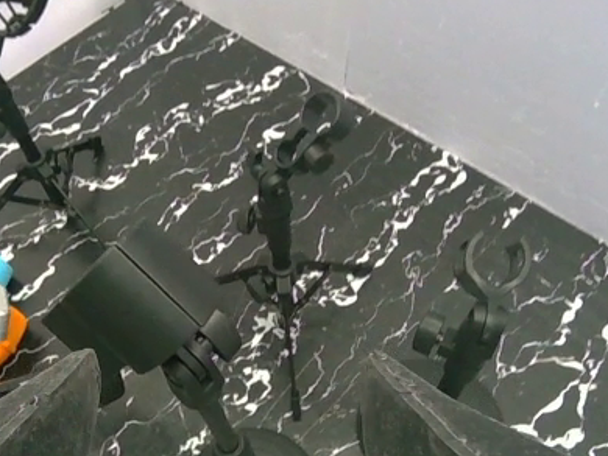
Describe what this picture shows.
Several black stands and tripods with clips or a boxy head stand on a black surface with white marble veins, next to a pale wall, with gripper fingers at the bottom edge.
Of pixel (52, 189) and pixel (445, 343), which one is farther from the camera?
pixel (52, 189)
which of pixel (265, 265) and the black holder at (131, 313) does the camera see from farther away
pixel (265, 265)
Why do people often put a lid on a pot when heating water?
A lid keeps heat and steam in, so the water boils faster and uses less energy.
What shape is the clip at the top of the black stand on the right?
It is a curved, open C shape, like a ring with a gap in it.
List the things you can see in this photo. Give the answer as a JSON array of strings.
["black stand with a rectangular head", "black tripod with ring-shaped clips", "black stand with a curved open clip", "part of another black tripod", "blue, white and orange object at the left edge", "gripper fingers", "black marble-patterned surface", "pale wall"]
